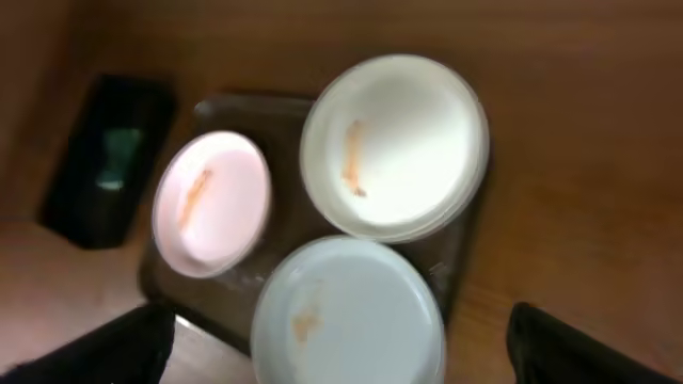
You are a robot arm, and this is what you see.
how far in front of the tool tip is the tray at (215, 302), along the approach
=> Approx. 25.7cm.
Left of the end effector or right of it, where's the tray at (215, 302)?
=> That's left.
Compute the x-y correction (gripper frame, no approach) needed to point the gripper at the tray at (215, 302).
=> It's 15.4cm to the left and 23.1cm down.
